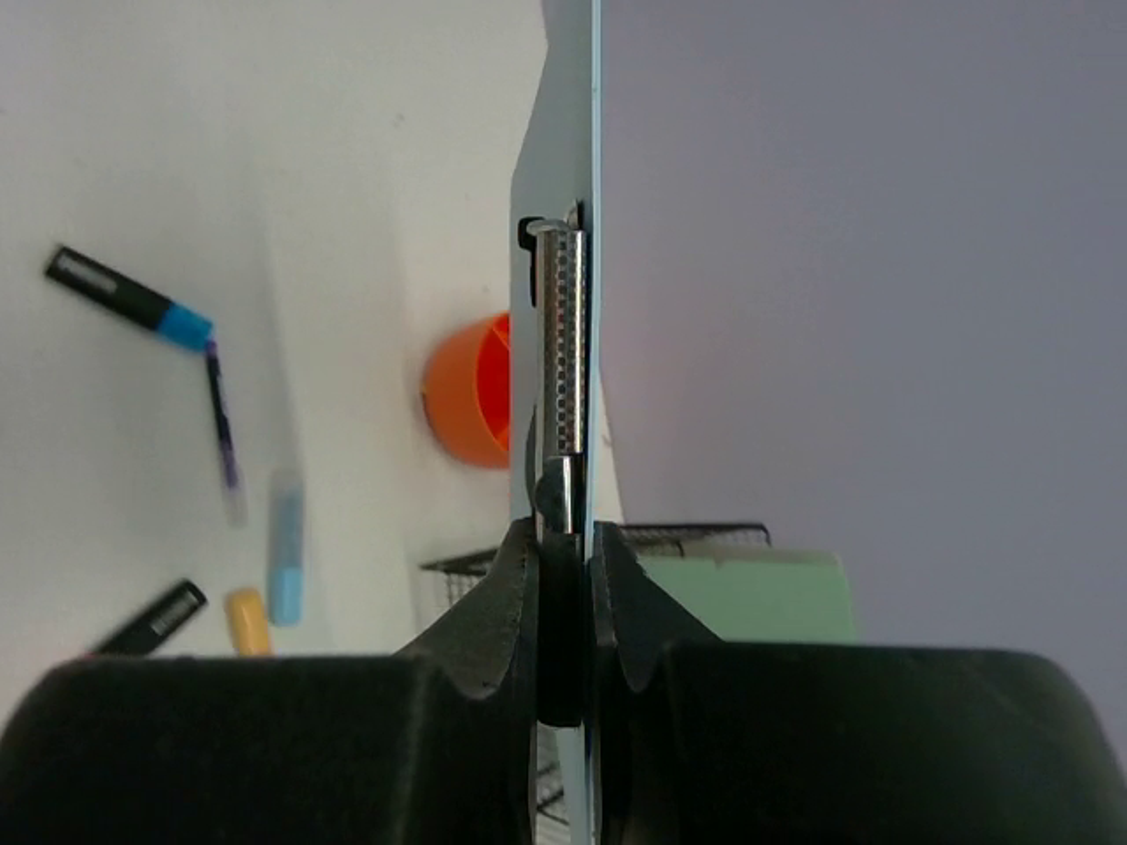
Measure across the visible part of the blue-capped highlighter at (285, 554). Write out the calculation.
True span ≈ 12.0 cm
Edge pixels: (284, 626), (288, 472)
Span in pixels = √((288 - 284)² + (626 - 472)²) = 154 px
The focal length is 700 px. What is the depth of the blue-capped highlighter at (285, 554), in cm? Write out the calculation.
Distance = focal length × true span / span in pixels = 700 × 12.0 / 154 = 54.5 cm
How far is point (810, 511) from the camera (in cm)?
69.2
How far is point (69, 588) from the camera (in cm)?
44.7
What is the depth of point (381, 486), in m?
0.62
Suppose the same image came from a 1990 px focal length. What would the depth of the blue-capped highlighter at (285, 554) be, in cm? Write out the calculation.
Distance = focal length × true span / span in pixels = 1990 × 12.0 / 154 = 155.1 cm
